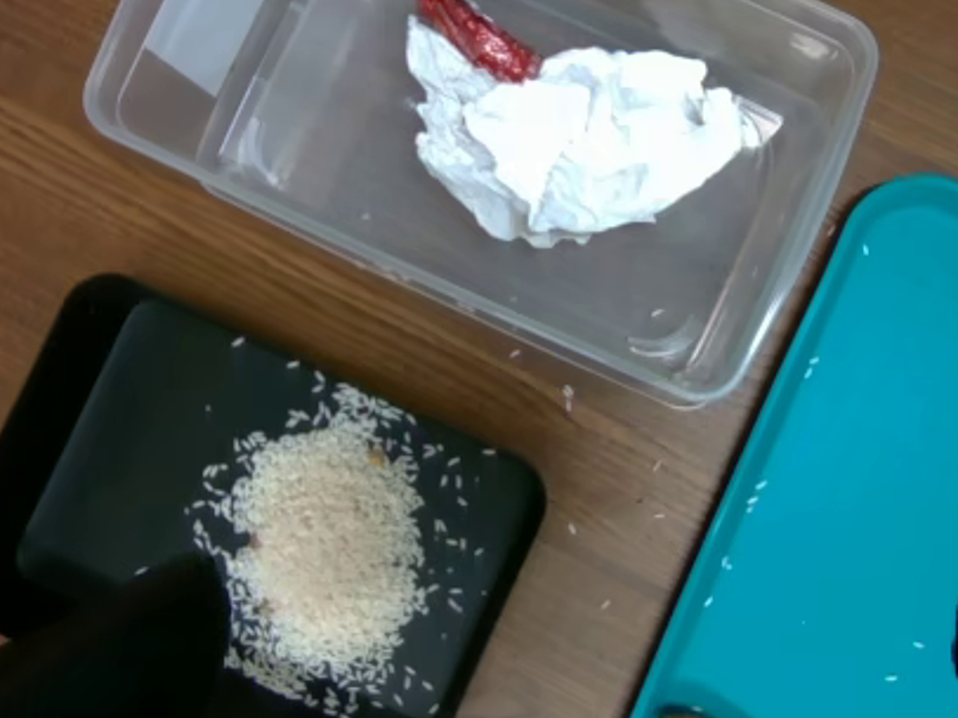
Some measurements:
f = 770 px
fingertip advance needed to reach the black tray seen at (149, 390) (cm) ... 29
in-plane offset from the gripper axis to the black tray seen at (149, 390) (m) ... 0.25 to the left, 0.15 down
